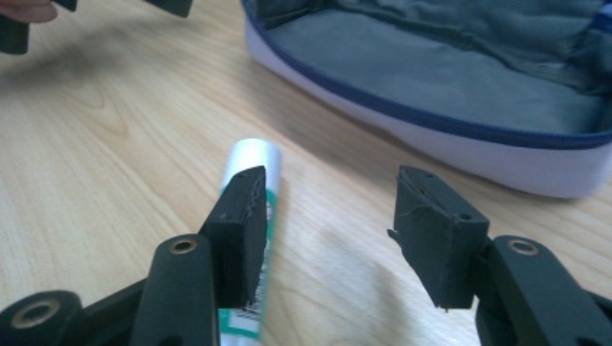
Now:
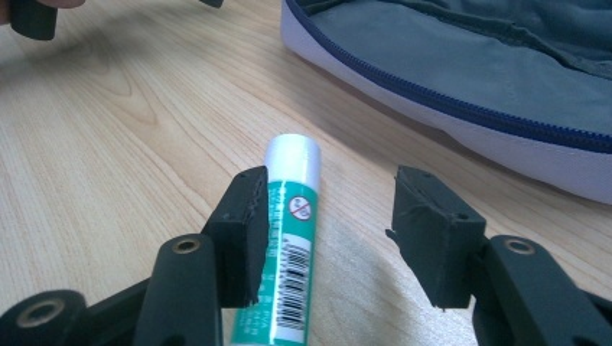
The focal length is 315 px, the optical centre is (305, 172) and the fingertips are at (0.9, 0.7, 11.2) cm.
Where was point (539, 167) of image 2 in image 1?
[474, 163]
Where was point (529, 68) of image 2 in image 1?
[476, 71]
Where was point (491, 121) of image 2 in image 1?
[436, 124]
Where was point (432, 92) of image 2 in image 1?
[384, 99]
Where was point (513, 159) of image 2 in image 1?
[452, 156]
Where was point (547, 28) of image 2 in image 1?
[494, 33]
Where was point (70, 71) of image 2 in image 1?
[45, 86]
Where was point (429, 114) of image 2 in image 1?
[379, 118]
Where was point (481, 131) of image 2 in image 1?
[424, 132]
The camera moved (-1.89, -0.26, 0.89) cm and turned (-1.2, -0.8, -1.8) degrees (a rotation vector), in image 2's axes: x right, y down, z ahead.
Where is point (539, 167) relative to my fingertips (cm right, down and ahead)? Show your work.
Match in image 1: (474, 163)
Lens distortion: small
Without the rotation = (474, 163) rotated by (1.2, 0.8, 1.8) degrees = (480, 162)
Shift in x = 480 - 539 = -59 px
Pixels from centre = 480 - 305 = 175 px
Depth = (focal length * move right - pixels from centre * move ahead) / shift = (315 * (-1.89) - 175 * 0.89) / (-59) = (-595.35 - 155.75) / (-59) = -751.1 / (-59) = 12.7 cm
Right of the camera = (x - centre x) * depth / focal length = (539 - 305) * 12.7 / 315 = 9.4 cm
Down from the camera = (y - centre y) * depth / focal length = (167 - 172) * 12.7 / 315 = -0.2 cm
From the fingertips = (right, down, depth) - fingertips = (9.4, -0.2, 12.7) - (0.9, 0.7, 11.2) = (8.5, -0.9, 1.5) cm
Would the fingertips close on that exact spot? no
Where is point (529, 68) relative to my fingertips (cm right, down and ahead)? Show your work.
Match in image 1: (476, 71)
Lens distortion: small
Without the rotation = (476, 71) rotated by (1.2, 0.8, 1.8) degrees = (486, 68)
Shift in x = 486 - 529 = -43 px
Pixels from centre = 486 - 305 = 181 px
Depth = (focal length * move right - pixels from centre * move ahead) / shift = (315 * (-1.89) - 181 * 0.89) / (-43) = (-595.35 - 161.09) / (-43) = -756.44 / (-43) = 17.6 cm
Right of the camera = (x - centre x) * depth / focal length = (529 - 305) * 17.6 / 315 = 12.5 cm
Down from the camera = (y - centre y) * depth / focal length = (68 - 172) * 17.6 / 315 = -5.8 cm
From the fingertips = (right, down, depth) - fingertips = (12.5, -5.8, 17.6) - (0.9, 0.7, 11.2) = (11.6, -6.5, 6.4) cm
Would the fingertips close on that exact spot? no
